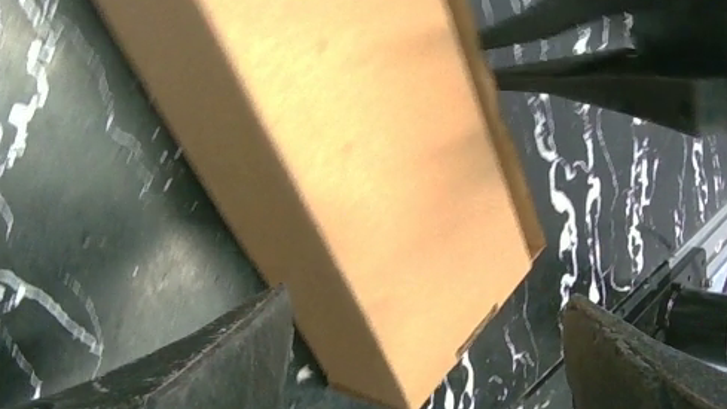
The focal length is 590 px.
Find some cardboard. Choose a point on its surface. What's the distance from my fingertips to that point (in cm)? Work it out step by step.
Where the fingertips would meet: pixel (423, 305), depth ≈ 14.9 cm
Cardboard: pixel (287, 12), depth ≈ 16.2 cm
Forward = object depth − fingertip depth = 16.2 − 14.9 = 1.3 cm
Right of the fingertips ≈ -3.8 cm
Down from the fingertips ≈ -8.0 cm
Total distance = √(forward² + right² + down²) = √(1.3² + (-3.8)² + (-8.0)²) = 9.0 cm
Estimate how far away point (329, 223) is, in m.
0.179
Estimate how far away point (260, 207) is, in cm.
18.7
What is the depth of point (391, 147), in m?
0.194
